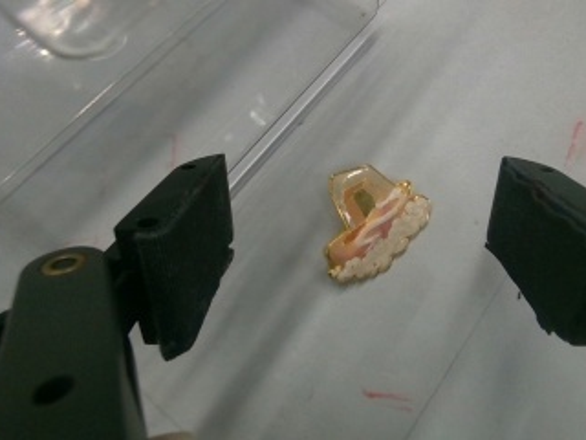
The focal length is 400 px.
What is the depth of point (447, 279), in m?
0.12
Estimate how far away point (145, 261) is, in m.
0.07
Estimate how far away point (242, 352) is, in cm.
11.5
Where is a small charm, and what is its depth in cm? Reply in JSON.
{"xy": [381, 209], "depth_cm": 12.0}
